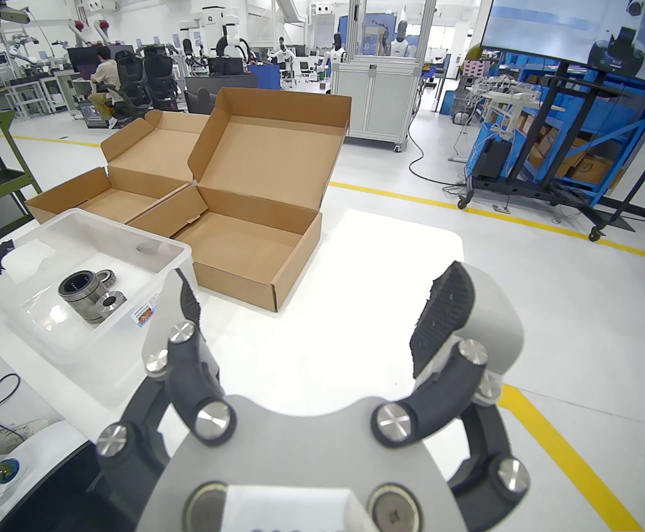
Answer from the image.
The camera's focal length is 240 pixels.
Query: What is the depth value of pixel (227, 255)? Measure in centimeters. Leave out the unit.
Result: 47.9
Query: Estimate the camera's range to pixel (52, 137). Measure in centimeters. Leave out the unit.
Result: 303.8
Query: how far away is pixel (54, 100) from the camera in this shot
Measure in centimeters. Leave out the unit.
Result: 394.5
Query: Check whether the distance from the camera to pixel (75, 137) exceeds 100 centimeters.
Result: yes
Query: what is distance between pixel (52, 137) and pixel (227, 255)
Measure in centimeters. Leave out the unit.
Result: 455.3
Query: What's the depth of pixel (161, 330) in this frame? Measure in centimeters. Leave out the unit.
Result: 8.6
